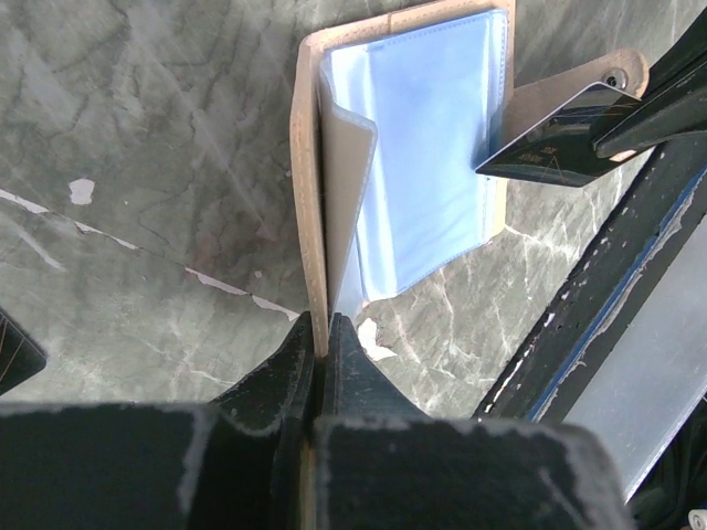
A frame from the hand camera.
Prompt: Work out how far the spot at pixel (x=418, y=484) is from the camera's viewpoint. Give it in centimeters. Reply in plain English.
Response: The spot at pixel (x=418, y=484) is at a depth of 3.1 centimeters.

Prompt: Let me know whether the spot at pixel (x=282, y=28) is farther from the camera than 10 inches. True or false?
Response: False.

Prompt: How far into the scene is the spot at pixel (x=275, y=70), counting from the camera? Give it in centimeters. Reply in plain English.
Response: From the viewpoint of this photo, the spot at pixel (x=275, y=70) is 13.9 centimeters away.

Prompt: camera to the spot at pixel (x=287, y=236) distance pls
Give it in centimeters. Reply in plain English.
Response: From where the picture was taken, the spot at pixel (x=287, y=236) is about 16.6 centimeters away.

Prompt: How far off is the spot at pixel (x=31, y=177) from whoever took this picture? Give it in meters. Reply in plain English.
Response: The range from the camera to the spot at pixel (x=31, y=177) is 0.116 meters.

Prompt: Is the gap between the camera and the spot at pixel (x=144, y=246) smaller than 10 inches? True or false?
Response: True.

